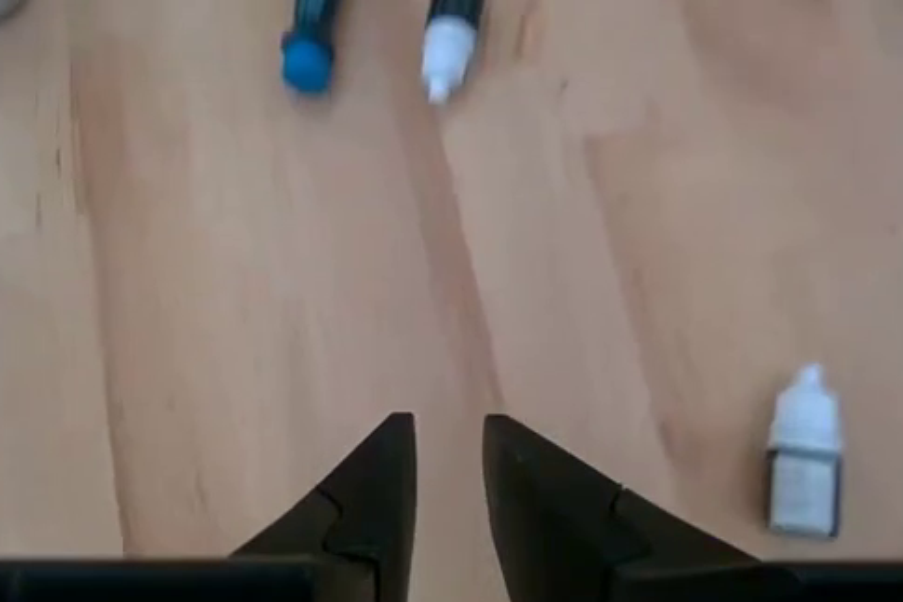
Query: sideways and vertical correction to aim the gripper at the small white bottle? (Unit: cm) Round it.
Result: right 10, then down 3
Query: How far is it, along the gripper's heading, from the fingertips to the small white bottle? (Unit: cm) Round it. Leave out the unit.
Result: 5
